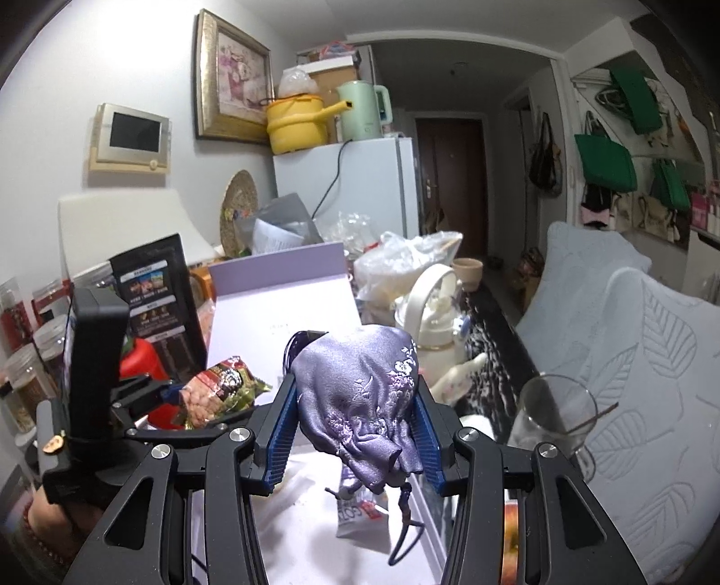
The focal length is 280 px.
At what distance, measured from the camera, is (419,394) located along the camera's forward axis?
3.91 inches

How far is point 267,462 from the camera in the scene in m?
0.068

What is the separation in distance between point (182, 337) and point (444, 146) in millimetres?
3705

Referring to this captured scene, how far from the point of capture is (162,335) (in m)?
0.346

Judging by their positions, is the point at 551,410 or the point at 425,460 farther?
the point at 551,410

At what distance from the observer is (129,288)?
314 millimetres

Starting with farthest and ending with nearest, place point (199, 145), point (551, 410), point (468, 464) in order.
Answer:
point (199, 145), point (551, 410), point (468, 464)

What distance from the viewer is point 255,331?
373 mm

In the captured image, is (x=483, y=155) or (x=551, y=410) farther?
(x=483, y=155)

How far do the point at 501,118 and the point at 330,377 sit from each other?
362.6 centimetres

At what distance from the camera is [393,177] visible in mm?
861

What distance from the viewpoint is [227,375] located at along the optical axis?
0.197 m

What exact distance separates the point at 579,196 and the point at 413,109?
2529 millimetres

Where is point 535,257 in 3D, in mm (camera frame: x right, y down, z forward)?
(1539, -420, 1962)

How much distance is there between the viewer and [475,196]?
3209mm

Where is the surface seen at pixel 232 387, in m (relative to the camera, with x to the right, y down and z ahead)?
(-0.092, 0.061, 0.190)

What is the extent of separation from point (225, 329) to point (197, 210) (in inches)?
18.49

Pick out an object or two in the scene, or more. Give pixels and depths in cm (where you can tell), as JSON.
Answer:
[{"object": "purple embroidered satin pouch", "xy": [364, 396], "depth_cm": 9.2}, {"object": "glass", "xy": [558, 418]}]
